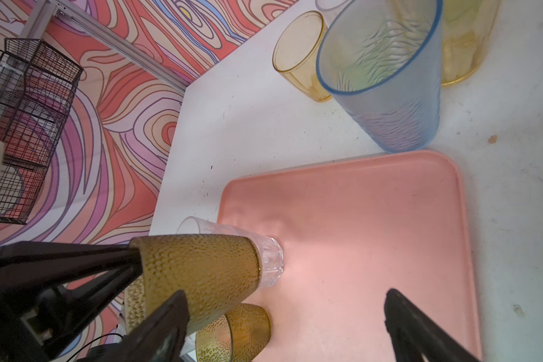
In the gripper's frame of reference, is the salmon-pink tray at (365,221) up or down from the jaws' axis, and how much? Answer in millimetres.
down by 62

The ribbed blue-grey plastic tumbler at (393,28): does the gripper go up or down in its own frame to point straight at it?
up

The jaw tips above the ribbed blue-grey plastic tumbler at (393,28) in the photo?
no

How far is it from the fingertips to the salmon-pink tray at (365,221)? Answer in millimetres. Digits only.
183

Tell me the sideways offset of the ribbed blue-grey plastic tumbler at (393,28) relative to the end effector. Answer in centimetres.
right by 8.8

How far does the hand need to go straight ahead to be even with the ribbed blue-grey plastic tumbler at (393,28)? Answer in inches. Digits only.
5.6

